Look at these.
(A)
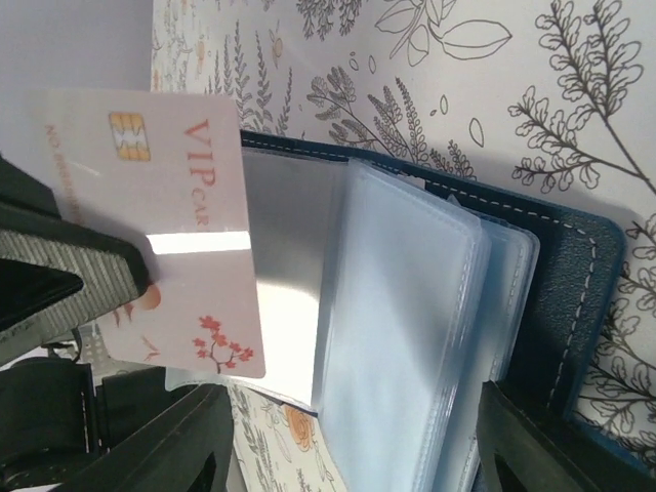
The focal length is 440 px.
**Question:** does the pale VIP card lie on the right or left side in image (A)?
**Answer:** Left.

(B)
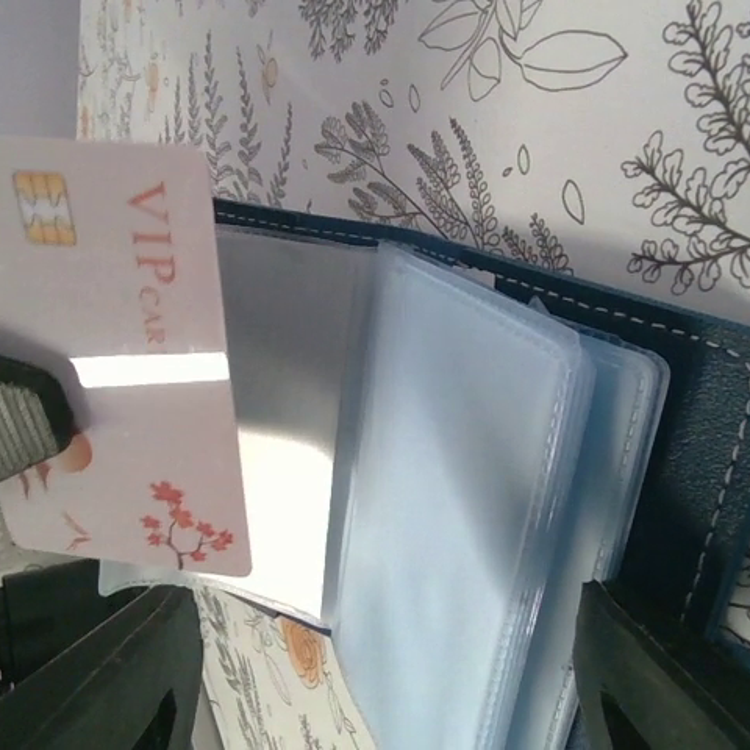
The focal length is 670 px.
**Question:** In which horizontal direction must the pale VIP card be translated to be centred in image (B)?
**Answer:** Right.

